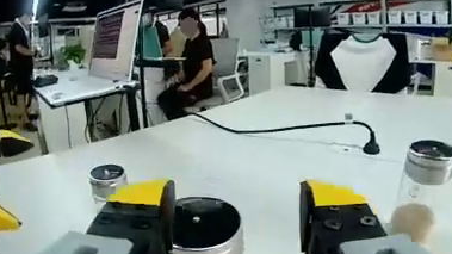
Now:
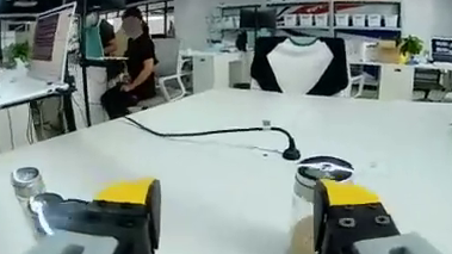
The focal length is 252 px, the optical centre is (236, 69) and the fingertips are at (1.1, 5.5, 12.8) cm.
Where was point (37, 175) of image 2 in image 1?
[122, 174]
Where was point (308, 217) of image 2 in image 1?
[421, 204]
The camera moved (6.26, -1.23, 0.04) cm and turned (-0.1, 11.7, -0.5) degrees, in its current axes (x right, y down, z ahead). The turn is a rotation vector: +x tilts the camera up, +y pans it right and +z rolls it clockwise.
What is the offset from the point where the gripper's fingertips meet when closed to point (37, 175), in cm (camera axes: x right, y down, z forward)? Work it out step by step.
Match in image 1: (122, 174)
Lens distortion: too large to triangulate
Estimated depth ≈ 20.7 cm
Right of the camera ≈ -23.5 cm
Down from the camera ≈ 12.6 cm
Offset = (right, down, depth) - fingertips = (-23.5, 12.6, 20.7) - (1.1, 5.5, 12.8) = (-24.6, 7.1, 7.9) cm
If I closed now, would that point be between the fingertips? no
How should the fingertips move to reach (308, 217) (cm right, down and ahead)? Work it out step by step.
Match in image 1: (421, 204)
Lens distortion: too large to triangulate
Estimated depth ≈ 19.1 cm
Right of the camera ≈ 6.4 cm
Down from the camera ≈ 13.3 cm
Offset = (right, down, depth) - fingertips = (6.4, 13.3, 19.1) - (1.1, 5.5, 12.8) = (5.3, 7.8, 6.3) cm
If I closed now, would that point be between the fingertips? no
